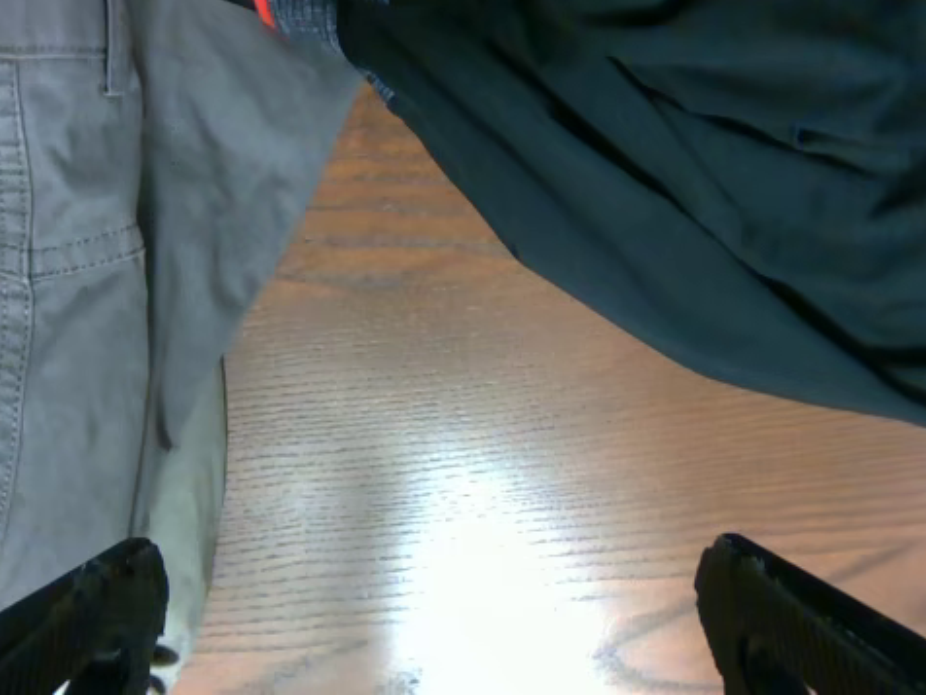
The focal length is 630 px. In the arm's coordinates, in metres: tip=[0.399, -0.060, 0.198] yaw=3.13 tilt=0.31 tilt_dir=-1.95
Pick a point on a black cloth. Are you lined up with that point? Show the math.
Black cloth: at (726, 152)
Spot straight below the gripper: (382, 341)
Offset right in the image ≈ 0.157 m
Offset up in the image ≈ 0.089 m
Image right, in the arm's axes = (cos(yaw), sin(yaw)) = (cos(3.13), sin(3.13)) = (-1.000, 0.012)
Image up, in the arm's axes = (-sin(yaw), cos(yaw)) = (-0.012, -1.000)
Move = offset right · image right + offset up · image up = 0.157 · (-1.000, 0.012) + 0.089 · (-0.012, -1.000) = (-0.158, -0.087) m
Goal = tip + move = (0.399, -0.060) + (-0.158, -0.087) = (0.241, -0.147) m
Length of the move = √((-0.158)² + (-0.087)²) = 0.180 m
Lined up (within 0.02 m)? 0.180 ≥ 0.02, so no
